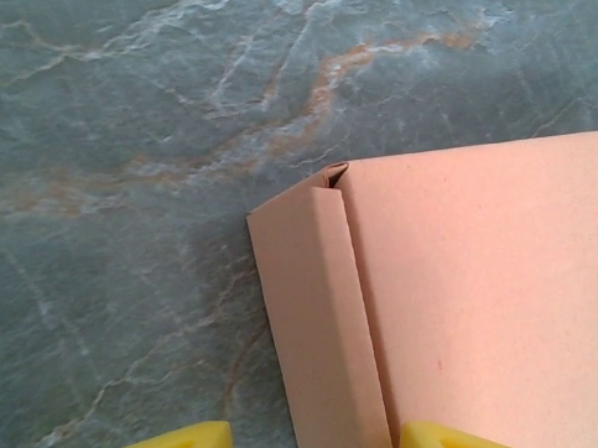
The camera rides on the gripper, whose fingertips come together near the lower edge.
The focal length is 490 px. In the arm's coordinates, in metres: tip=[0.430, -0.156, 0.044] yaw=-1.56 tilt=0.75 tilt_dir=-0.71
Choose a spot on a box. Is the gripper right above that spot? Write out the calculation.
Box: at (508, 293)
Where the gripper would land: (249, 413)
Error right in the image ≈ 0.045 m
Error up in the image ≈ 0.029 m
Image right, in the arm's axes = (cos(yaw), sin(yaw)) = (cos(-1.56), sin(-1.56)) = (0.011, -1.000)
Image up, in the arm's axes = (-sin(yaw), cos(yaw)) = (1.000, 0.011)
Move = error right × image right + error up × image up = 0.045 × (0.011, -1.000) + 0.029 × (1.000, 0.011) = (0.029, -0.045) m
Target = tip + move = (0.430, -0.156) + (0.029, -0.045) = (0.459, -0.201) m
Length of the move = √(0.029² + (-0.045)²) = 0.054 m
Lined up (within 0.02 m)? 0.054 ≥ 0.02, so no
